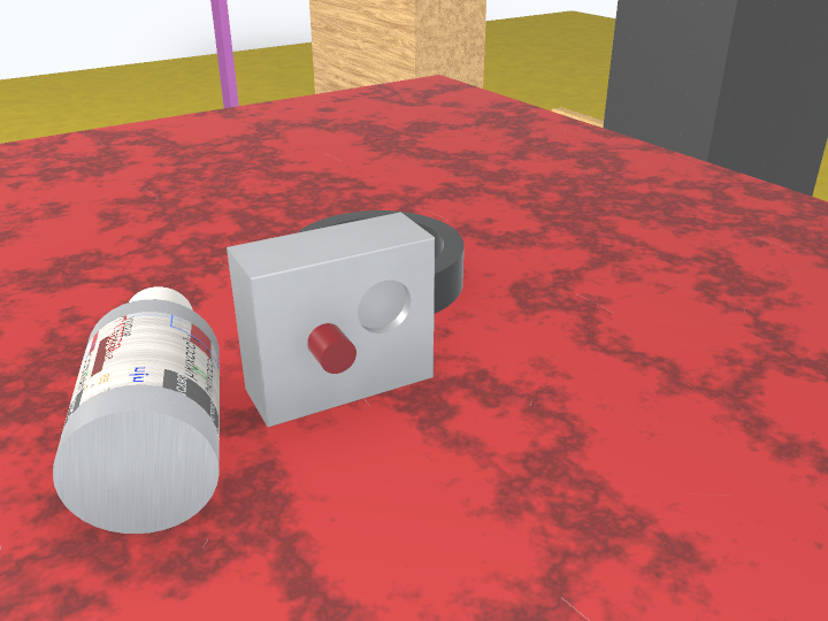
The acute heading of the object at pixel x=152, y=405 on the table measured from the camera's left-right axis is 78°.
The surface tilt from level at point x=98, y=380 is 25°.
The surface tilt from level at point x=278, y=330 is 90°.
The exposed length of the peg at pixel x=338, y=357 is 15 millimetres.
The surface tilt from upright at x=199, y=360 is 36°.
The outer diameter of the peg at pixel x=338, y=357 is 16 millimetres.
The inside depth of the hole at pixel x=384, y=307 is 5 millimetres.
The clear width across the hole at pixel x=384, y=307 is 25 millimetres.
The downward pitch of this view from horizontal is 29°.
